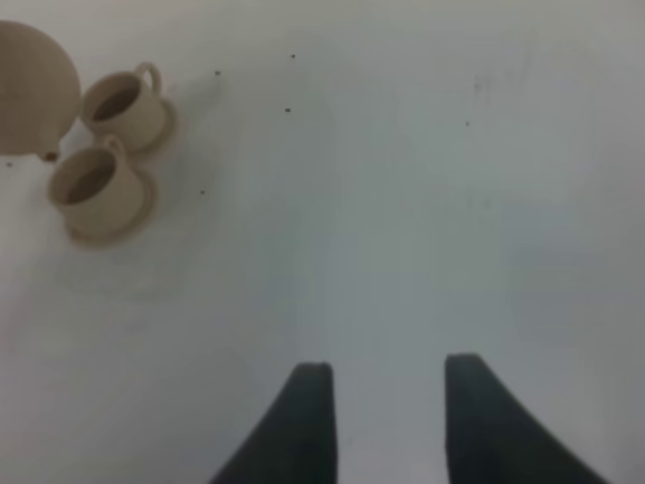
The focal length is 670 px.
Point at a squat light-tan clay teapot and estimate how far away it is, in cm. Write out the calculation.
Location: (40, 93)
Edge pixels: (40, 31), (40, 157)
Size in pixels = 157 - 31 = 126 px
Physical size ≈ 8.5 cm
Distance from the camera = focal length · physical size / size in pixels = 670 · 8.5 / 126 = 45.2 cm
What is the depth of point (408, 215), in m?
0.453
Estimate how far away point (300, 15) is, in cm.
61.6
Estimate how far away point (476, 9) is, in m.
0.565
